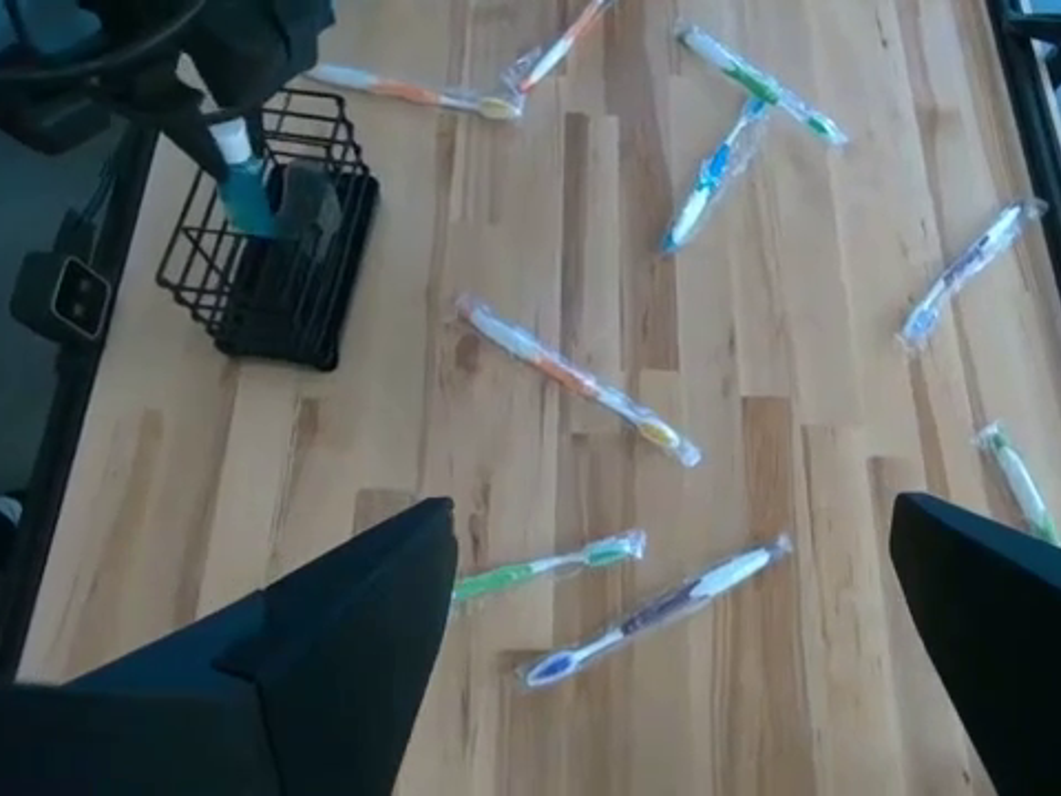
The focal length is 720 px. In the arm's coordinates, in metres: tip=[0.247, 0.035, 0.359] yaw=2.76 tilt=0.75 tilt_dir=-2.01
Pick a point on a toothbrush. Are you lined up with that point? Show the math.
Toothbrush: at (677, 604)
Going straight down, the gripper lands at: (605, 646)
Offset right in the picture ≈ 0.046 m
Offset up in the picture ≈ 0.027 m
Picture right, in the arm's axes = (cos(yaw), sin(yaw)) = (cos(2.76), sin(2.76)) = (-0.928, 0.372)
Picture up, in the arm's axes = (-sin(yaw), cos(yaw)) = (-0.372, -0.928)
Move = offset right × picture right + offset up × picture up = 0.046 × (-0.928, 0.372) + 0.027 × (-0.372, -0.928) = (-0.053, -0.008) m
Goal = tip + move = (0.247, 0.035) + (-0.053, -0.008) = (0.194, 0.027) m
Length of the move = √((-0.053)² + (-0.008)²) = 0.054 m
Lined up (within 0.02 m)? 0.054 ≥ 0.02, so no
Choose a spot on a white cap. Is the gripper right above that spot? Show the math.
White cap: at (230, 131)
Going straight down, the gripper lands at: (605, 646)
Offset right in the picture ≈ -0.215 m
Offset up in the picture ≈ 0.255 m
Picture right, in the arm's axes = (cos(yaw), sin(yaw)) = (cos(2.76), sin(2.76)) = (-0.928, 0.372)
Picture up, in the arm's axes = (-sin(yaw), cos(yaw)) = (-0.372, -0.928)
Move = offset right × picture right + offset up × picture up = -0.215 × (-0.928, 0.372) + 0.255 × (-0.372, -0.928) = (0.105, -0.317) m
Goal = tip + move = (0.247, 0.035) + (0.105, -0.317) = (0.352, -0.282) m
Length of the move = √(0.105² + (-0.317)²) = 0.334 m
Lined up (within 0.02 m)? 0.334 ≥ 0.02, so no
